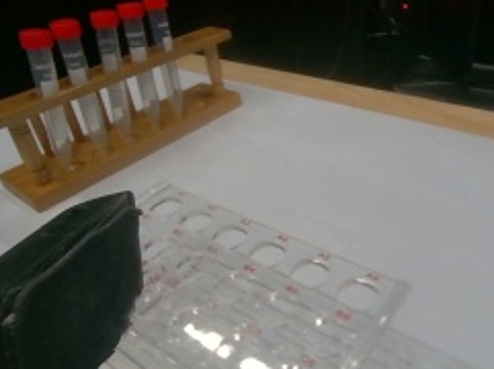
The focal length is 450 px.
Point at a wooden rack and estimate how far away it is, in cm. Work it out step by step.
Pixel: (42, 179)
Endpoints: (102, 68), (135, 161)
Size in pixels = sqrt((135 - 102)**2 + (161 - 68)**2) = 99 px
True size ~ 8.7 cm
Distance = focal length * true size / size in pixels = 450 * 8.7 / 99 = 39.5 cm
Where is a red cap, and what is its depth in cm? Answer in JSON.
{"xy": [35, 37], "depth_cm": 33.1}
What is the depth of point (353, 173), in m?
0.384
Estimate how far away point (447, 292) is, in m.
0.271
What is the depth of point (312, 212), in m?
0.343
